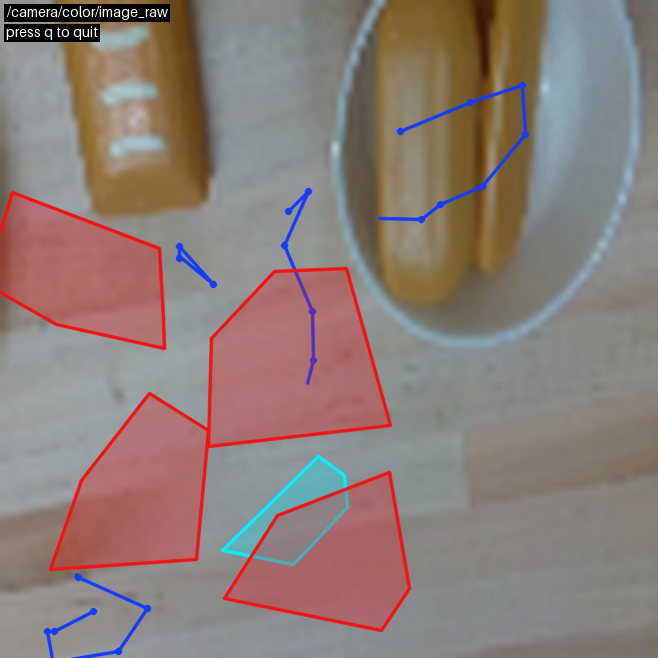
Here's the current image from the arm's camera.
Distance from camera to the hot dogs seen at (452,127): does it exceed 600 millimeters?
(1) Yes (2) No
2
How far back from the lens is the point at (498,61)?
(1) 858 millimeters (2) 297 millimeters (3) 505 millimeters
2
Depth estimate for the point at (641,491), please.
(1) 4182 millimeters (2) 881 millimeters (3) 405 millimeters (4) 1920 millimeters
3
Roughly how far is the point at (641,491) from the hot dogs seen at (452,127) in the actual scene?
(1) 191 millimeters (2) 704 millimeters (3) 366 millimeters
1
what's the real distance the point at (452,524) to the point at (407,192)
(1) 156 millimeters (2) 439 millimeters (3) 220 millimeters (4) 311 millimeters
1
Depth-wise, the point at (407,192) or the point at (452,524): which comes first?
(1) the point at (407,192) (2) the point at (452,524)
1
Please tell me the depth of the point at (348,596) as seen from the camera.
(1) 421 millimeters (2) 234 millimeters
1
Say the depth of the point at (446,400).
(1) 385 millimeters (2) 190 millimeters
1
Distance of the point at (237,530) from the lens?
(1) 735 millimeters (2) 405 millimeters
2
